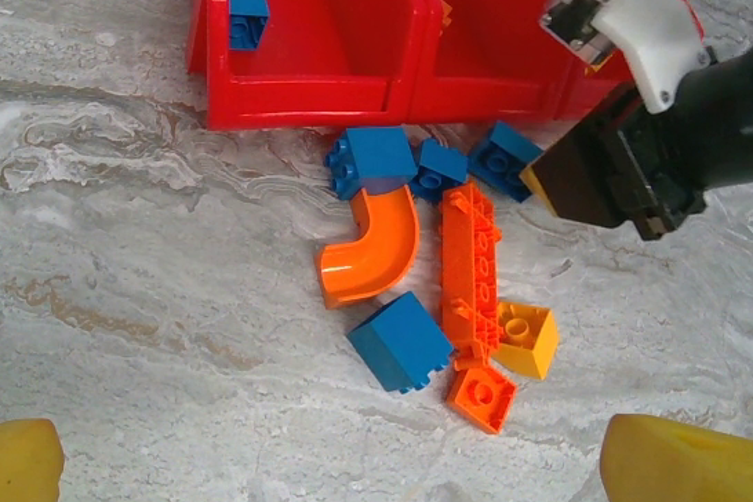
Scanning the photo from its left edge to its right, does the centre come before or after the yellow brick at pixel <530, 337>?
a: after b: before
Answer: b
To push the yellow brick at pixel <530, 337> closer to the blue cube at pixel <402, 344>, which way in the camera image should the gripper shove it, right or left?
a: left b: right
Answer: a
